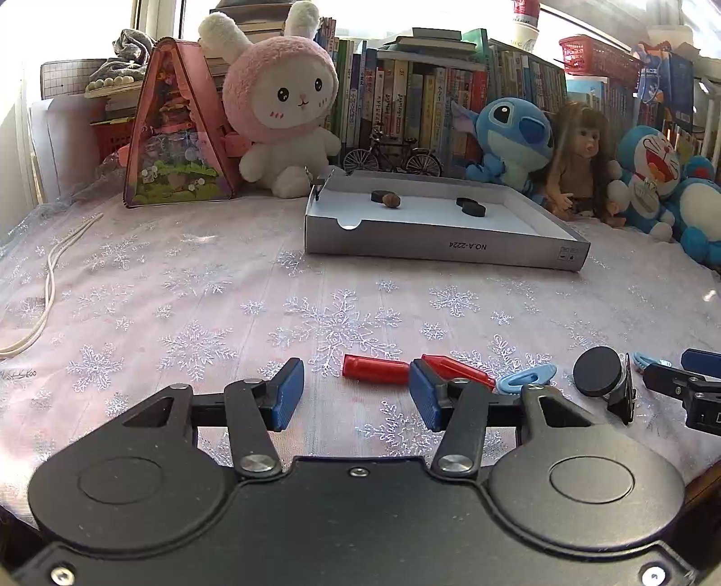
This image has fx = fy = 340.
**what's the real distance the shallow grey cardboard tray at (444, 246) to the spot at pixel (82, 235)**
about 42.5 centimetres

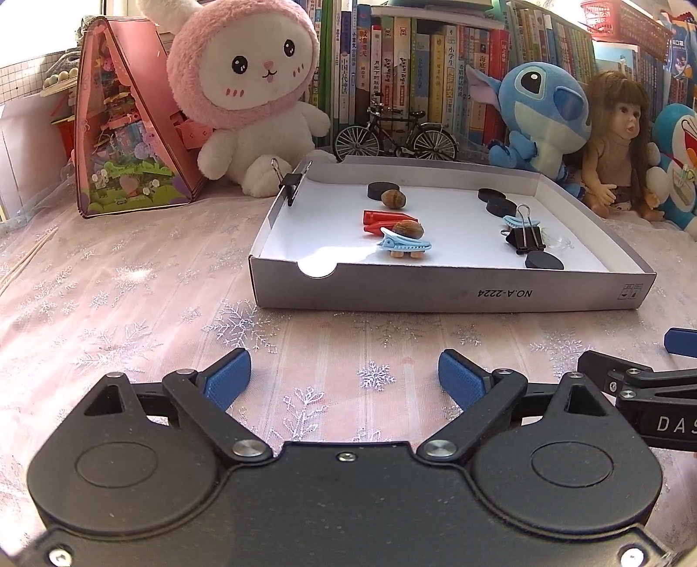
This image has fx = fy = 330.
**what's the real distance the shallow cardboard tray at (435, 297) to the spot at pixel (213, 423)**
about 14.2 centimetres

